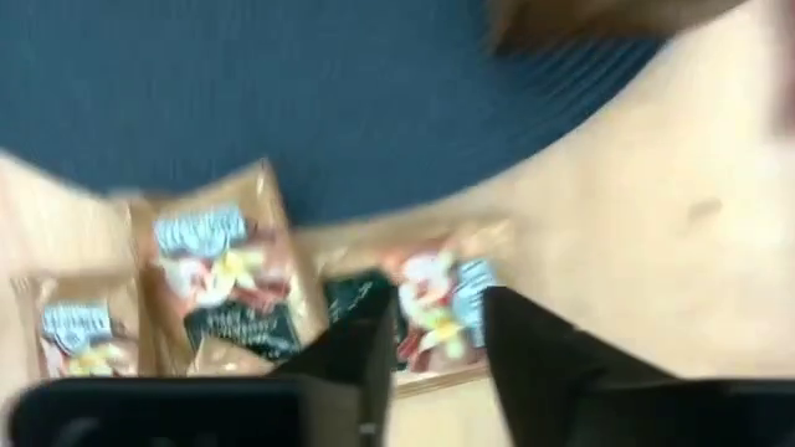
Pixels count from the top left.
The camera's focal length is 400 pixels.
**How far sideways must you move the gripper to be aligned with the tan sachet near (232,291)? Use a full sentence.**
Centering the tool tip on the tan sachet near (232,291) calls for a sideways translation of 7.5 cm to the left.

**how far do I still have to push forward to be even with the tan sachet near (232,291)
Use a full sentence.**
Along where the gripper points, the separation between its tips and the tan sachet near (232,291) is 3.8 cm.

